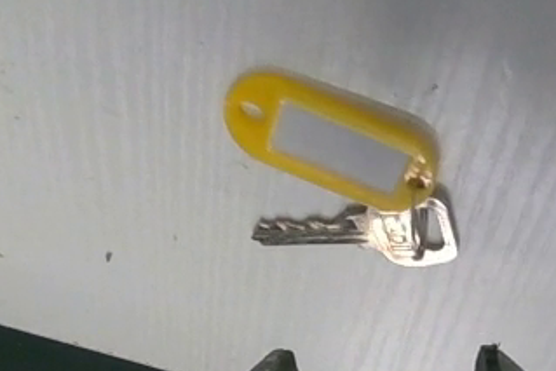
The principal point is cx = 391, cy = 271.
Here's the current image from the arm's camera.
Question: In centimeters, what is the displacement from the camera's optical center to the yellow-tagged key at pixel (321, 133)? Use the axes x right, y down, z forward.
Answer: (-1.5, -3.0, 16.2)

